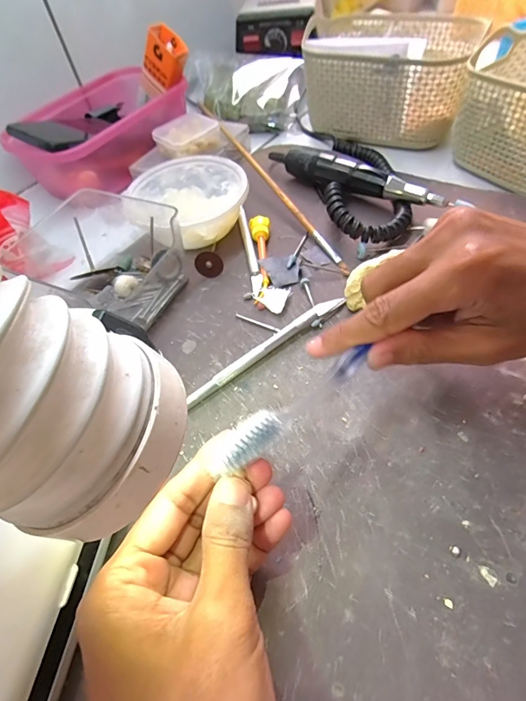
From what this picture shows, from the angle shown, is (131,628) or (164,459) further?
(131,628)

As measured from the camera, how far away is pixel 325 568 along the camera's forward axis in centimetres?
18.9

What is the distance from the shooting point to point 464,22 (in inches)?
15.32

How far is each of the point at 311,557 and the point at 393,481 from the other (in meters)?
0.060

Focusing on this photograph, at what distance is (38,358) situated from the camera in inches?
3.32

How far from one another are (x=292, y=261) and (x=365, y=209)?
0.101 metres

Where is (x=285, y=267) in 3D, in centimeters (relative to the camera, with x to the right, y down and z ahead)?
(1.9, -6.8, 31.3)

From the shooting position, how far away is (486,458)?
0.212 meters

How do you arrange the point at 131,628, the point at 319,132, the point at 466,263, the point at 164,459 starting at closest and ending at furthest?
1. the point at 164,459
2. the point at 131,628
3. the point at 466,263
4. the point at 319,132

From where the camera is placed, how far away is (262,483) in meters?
0.179

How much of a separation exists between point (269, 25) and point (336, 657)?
61.6 centimetres

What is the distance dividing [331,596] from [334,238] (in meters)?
0.265

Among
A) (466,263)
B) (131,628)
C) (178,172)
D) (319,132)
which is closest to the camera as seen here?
(131,628)

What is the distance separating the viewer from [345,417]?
0.234 m

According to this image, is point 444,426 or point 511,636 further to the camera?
point 444,426

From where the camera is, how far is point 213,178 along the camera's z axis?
1.107 feet

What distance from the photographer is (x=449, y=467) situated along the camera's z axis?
212mm

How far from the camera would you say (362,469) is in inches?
8.49

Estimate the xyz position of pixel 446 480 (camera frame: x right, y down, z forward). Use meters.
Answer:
(0.099, 0.070, 0.208)

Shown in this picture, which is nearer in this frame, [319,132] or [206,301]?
[206,301]

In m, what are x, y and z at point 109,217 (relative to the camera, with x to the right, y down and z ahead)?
(-0.124, -0.108, 0.311)

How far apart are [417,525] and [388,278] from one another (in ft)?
0.420

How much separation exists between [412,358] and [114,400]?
15.0cm
